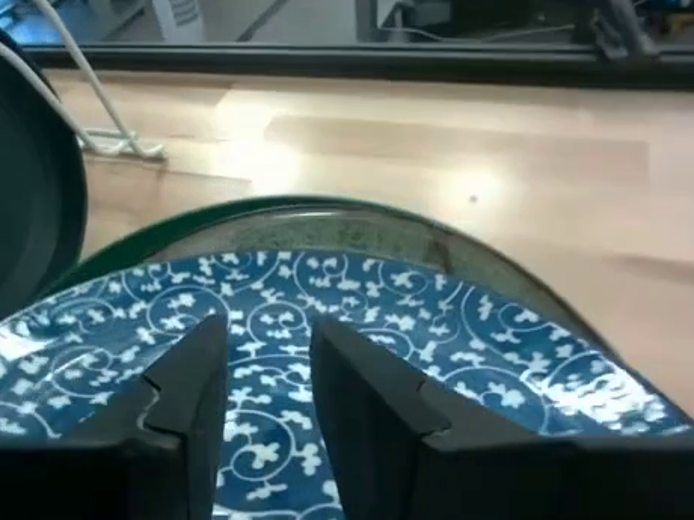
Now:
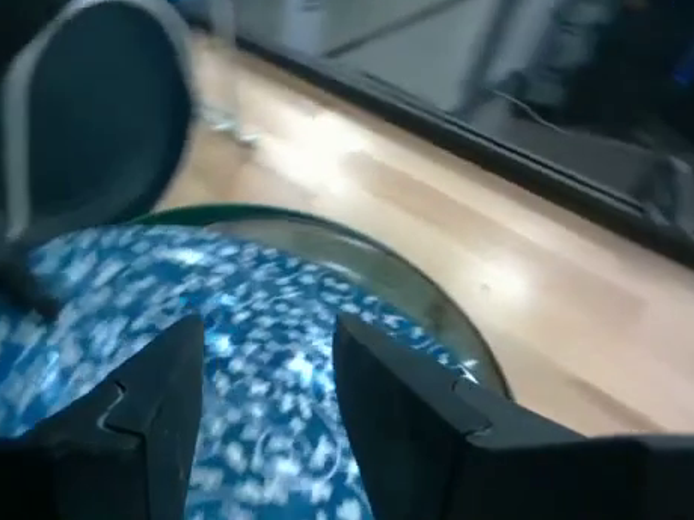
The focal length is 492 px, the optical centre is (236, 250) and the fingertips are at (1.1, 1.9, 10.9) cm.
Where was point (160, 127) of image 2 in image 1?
[44, 174]
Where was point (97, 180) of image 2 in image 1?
out of view
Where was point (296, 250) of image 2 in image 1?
[257, 245]
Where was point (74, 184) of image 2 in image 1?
out of view
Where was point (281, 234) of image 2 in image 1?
[225, 236]
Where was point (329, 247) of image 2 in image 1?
[288, 230]
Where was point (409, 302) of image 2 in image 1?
[407, 252]
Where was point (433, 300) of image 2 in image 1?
[429, 240]
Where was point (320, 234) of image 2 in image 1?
[271, 220]
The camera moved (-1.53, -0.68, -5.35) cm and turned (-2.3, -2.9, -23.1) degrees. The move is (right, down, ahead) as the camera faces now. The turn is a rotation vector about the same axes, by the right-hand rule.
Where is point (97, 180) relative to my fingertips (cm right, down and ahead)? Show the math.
Match in image 1: out of view, so can't triangulate
Estimated depth ≈ 33.1 cm
Right of the camera = (x - centre x) * depth / focal length = (97 - 236) * 33.1 / 492 = -9.4 cm
Down from the camera = (y - centre y) * depth / focal length = (180 - 250) * 33.1 / 492 = -4.7 cm
From the fingertips = (right, down, depth) - fingertips = (-9.4, -4.7, 33.1) - (1.1, 1.9, 10.9) = (-10.5, -6.6, 22.2) cm
Would the fingertips close on that exact spot? no
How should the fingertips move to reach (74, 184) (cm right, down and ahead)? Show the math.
Match in image 1: out of view, so can't triangulate
Estimated depth ≈ 32.4 cm
Right of the camera = (x - centre x) * depth / focal length = (74 - 236) * 32.4 / 492 = -10.7 cm
Down from the camera = (y - centre y) * depth / focal length = (184 - 250) * 32.4 / 492 = -4.3 cm
From the fingertips = (right, down, depth) - fingertips = (-10.7, -4.3, 32.4) - (1.1, 1.9, 10.9) = (-11.8, -6.2, 21.5) cm
Would the fingertips close on that exact spot? no
